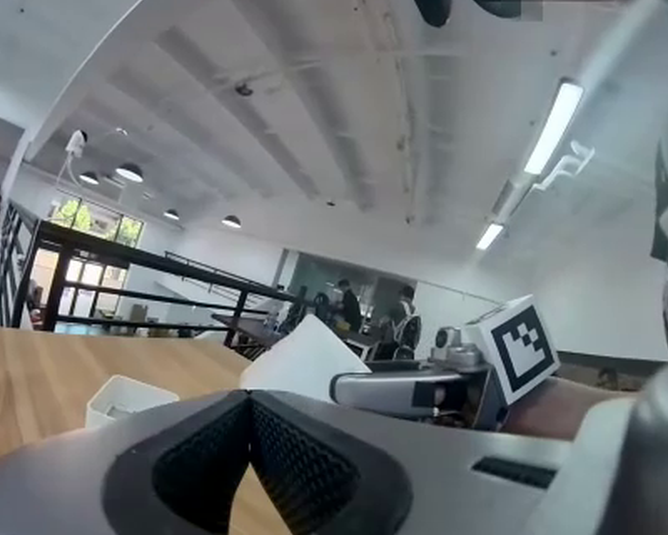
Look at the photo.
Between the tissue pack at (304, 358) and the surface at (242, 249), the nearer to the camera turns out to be the tissue pack at (304, 358).
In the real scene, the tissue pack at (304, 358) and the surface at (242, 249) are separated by 5428mm, point to point.
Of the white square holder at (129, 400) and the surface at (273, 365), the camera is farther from the white square holder at (129, 400).
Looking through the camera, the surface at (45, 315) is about 600mm away.
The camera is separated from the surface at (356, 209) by 5735mm.
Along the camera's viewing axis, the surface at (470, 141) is 3054mm out.
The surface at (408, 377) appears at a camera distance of 188mm.
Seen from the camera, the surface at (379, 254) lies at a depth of 5509mm.
